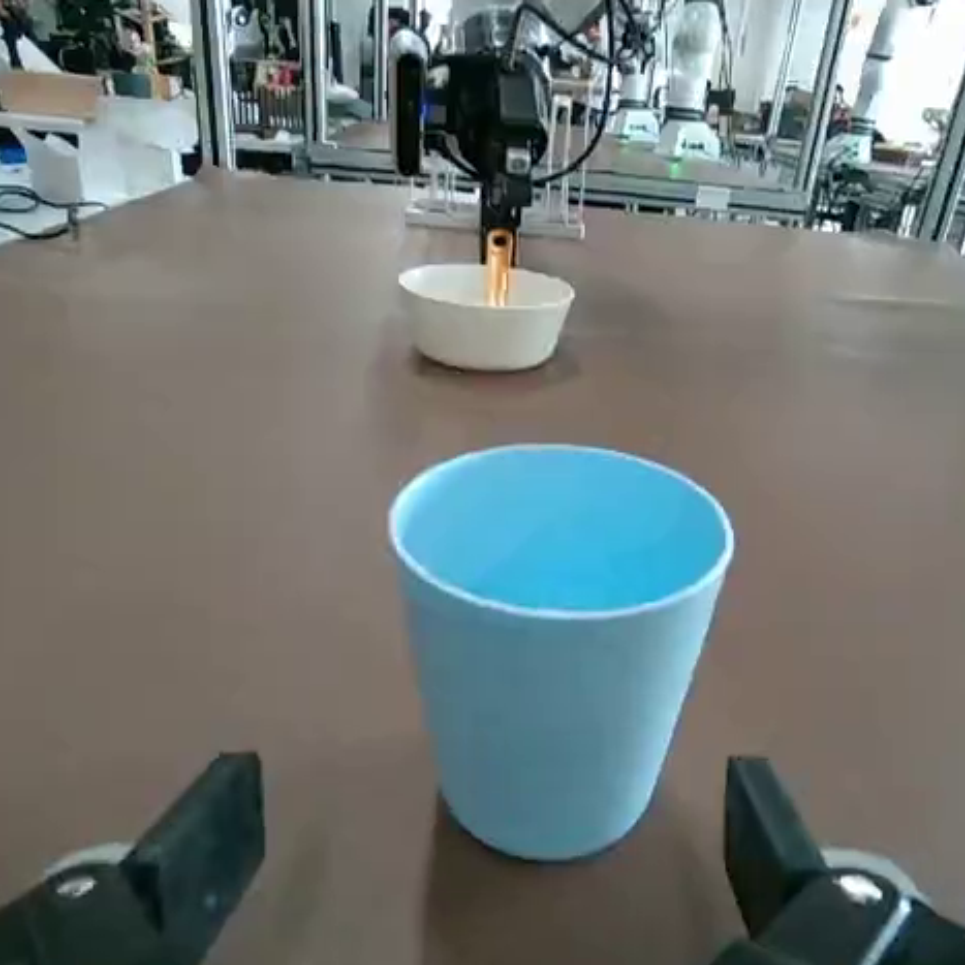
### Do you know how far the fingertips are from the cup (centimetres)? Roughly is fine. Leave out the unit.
2

